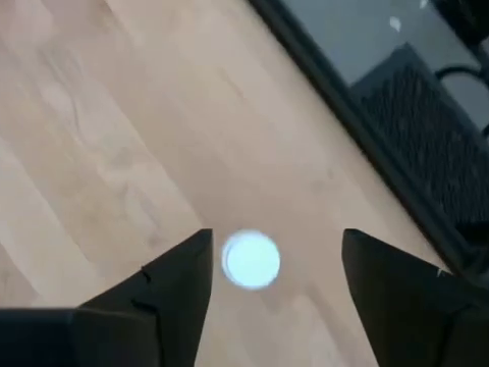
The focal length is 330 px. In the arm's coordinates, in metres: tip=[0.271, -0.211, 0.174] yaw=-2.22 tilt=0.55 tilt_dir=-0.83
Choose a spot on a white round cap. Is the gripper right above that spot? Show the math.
White round cap: pixel (251, 259)
Going straight down, the gripper lands at: (243, 241)
Error right in the picture ~ 0.005 m
Error up in the picture ~ -0.011 m
Picture right, in the arm's axes = (cos(yaw), sin(yaw)) = (cos(-2.22), sin(-2.22)) = (-0.605, -0.797)
Picture up, in the arm's axes = (-sin(yaw), cos(yaw)) = (0.797, -0.605)
Move = error right * picture right + error up * picture up = 0.005 * (-0.605, -0.797) + (-0.011) * (0.797, -0.605) = (-0.012, 0.003) m
Target = tip + move = (0.271, -0.211) + (-0.012, 0.003) = (0.259, -0.208) m
Distance to move = sqrt((-0.012)**2 + 0.003**2) = 0.012 m
Lined up (within 0.02 m)? 0.012 < 0.02, so yes
